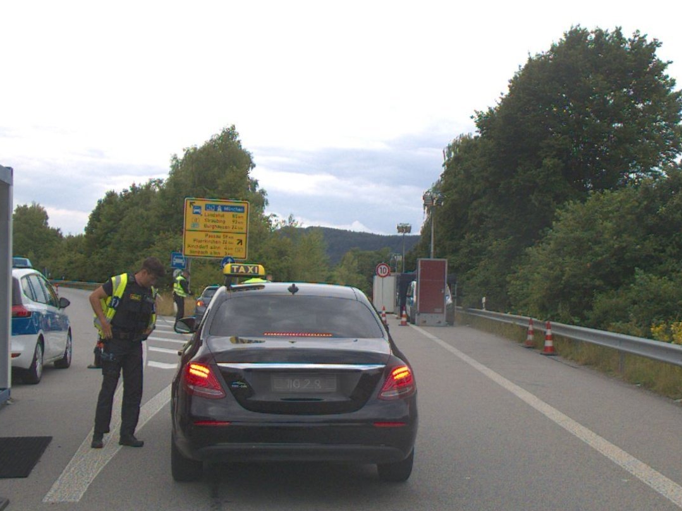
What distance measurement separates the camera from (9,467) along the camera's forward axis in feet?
26.5

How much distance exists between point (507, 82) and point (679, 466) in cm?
3835

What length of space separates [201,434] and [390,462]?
4.25 ft

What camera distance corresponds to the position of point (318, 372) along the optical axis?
6938 millimetres

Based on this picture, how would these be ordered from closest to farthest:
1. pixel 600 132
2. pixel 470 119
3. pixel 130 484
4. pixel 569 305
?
pixel 130 484 < pixel 569 305 < pixel 600 132 < pixel 470 119

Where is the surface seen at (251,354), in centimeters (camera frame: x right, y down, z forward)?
(-60, 64, 692)

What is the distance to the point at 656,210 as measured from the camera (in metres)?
25.0

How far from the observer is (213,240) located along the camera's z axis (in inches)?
2075

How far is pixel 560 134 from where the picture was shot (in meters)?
42.1

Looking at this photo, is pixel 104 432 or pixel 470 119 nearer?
pixel 104 432

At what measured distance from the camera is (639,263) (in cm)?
2537

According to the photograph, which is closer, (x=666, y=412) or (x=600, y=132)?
(x=666, y=412)

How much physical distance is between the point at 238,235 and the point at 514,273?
17877 mm

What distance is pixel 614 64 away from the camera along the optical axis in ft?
140

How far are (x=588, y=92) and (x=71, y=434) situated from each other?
115 feet

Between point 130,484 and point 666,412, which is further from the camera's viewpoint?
point 666,412

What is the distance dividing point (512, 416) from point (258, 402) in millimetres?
5849

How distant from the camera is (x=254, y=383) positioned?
22.0 ft

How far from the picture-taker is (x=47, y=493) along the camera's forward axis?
23.8 ft

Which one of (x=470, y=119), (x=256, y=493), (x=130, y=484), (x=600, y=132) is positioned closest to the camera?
(x=256, y=493)

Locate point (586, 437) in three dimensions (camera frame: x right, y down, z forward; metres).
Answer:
(2.51, 1.78, 10.40)

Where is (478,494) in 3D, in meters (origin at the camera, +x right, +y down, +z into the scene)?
(1.00, 1.66, 7.41)

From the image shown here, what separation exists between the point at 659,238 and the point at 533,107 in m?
18.2
